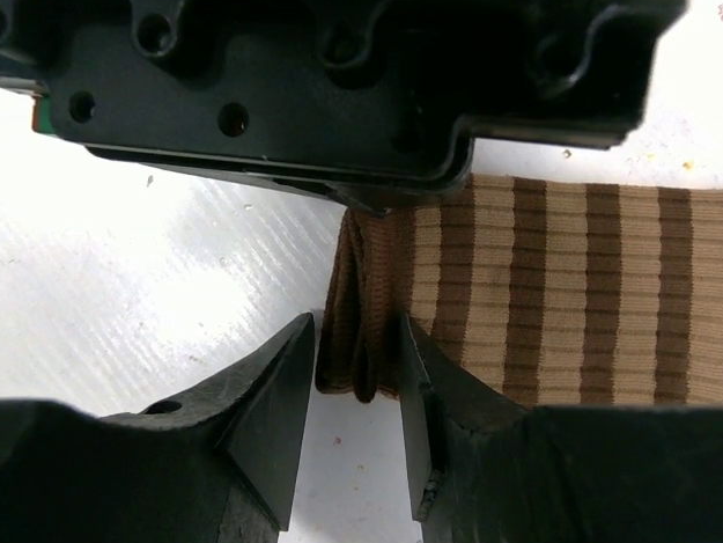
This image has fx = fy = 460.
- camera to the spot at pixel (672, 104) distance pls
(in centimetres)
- 15.7 centimetres or so.
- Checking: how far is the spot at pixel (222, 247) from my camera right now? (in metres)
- Its depth is about 0.153 metres.
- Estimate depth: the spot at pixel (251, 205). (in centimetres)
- The depth is 15.3 centimetres.
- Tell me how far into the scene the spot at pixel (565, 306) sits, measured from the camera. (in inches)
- It's roughly 5.8 inches from the lens.
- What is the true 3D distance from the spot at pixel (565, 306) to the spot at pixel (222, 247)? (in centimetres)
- Around 11.5 centimetres, point to point.
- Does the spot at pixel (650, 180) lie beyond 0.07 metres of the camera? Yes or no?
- Yes.
